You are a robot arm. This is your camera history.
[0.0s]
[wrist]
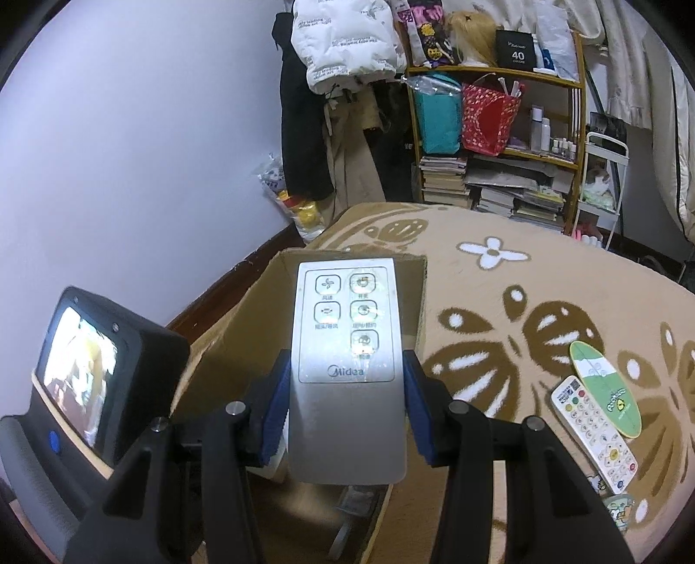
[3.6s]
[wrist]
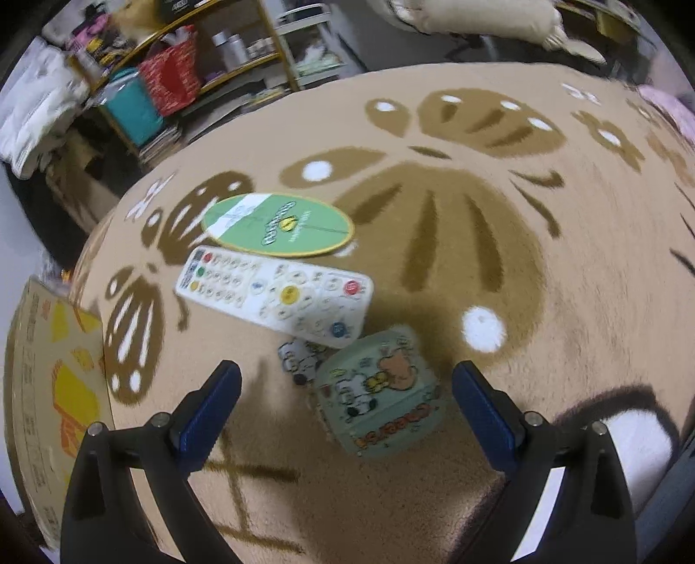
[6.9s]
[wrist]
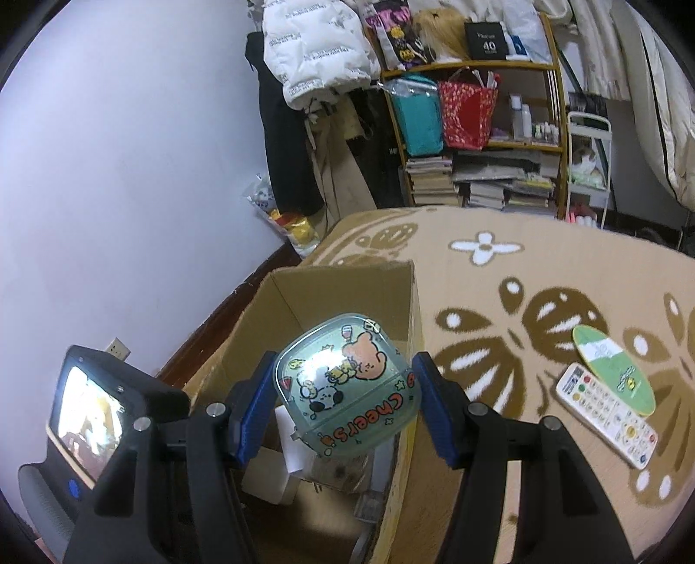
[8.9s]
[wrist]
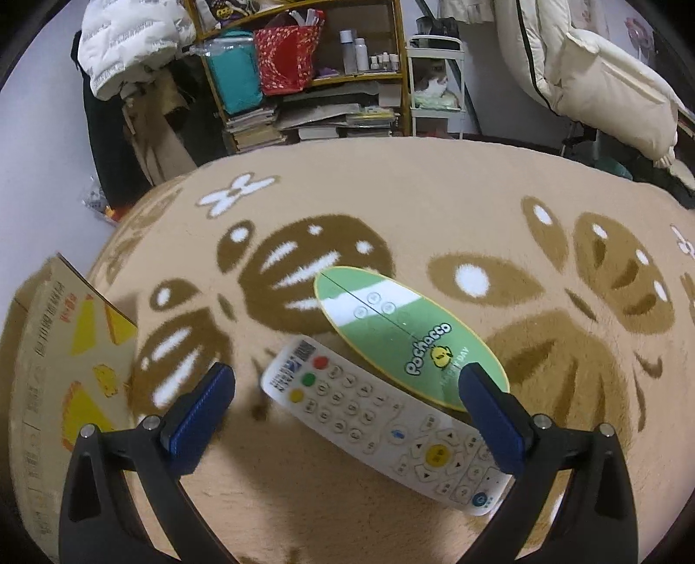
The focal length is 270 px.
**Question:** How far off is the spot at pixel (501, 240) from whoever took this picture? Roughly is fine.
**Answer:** ~20 cm

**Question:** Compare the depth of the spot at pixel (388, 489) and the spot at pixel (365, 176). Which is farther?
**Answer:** The spot at pixel (365, 176)

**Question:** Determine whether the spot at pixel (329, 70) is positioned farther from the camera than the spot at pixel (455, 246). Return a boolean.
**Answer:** True

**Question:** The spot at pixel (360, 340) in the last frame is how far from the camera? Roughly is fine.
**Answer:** ~16 cm

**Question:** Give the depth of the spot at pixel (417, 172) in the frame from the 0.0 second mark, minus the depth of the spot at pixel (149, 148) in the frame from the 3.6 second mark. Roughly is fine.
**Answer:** 32 cm

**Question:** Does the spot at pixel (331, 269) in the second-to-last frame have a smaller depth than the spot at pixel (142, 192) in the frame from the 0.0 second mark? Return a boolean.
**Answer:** True

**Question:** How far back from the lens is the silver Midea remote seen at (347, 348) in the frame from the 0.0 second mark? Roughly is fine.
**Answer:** ~11 cm

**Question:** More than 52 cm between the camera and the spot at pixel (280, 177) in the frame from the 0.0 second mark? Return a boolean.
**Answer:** True

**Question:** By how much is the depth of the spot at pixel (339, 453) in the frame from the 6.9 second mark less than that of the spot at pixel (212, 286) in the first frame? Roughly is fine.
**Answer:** 99 cm

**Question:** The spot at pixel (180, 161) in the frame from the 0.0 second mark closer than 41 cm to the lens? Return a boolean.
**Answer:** False

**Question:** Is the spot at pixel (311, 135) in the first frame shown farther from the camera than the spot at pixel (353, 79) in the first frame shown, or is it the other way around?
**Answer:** The spot at pixel (311, 135) in the first frame shown

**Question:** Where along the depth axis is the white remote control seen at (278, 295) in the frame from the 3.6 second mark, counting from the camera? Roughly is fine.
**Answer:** ~15 cm

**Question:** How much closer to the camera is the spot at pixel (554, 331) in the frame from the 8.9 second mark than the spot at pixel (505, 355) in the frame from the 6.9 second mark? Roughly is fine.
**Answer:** 9 cm

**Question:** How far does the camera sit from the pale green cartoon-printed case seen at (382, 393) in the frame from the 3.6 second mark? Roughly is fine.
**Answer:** ~11 cm

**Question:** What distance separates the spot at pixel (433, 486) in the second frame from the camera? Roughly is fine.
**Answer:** ~10 cm

